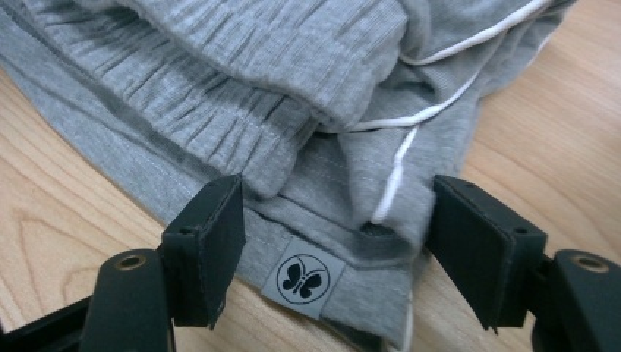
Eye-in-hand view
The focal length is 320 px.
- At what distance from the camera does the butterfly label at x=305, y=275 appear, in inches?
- 4.0 in.
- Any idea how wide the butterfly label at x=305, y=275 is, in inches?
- 0.7 in.
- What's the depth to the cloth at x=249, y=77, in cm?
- 9.7 cm.
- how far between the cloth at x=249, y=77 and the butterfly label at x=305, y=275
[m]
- 0.064 m.
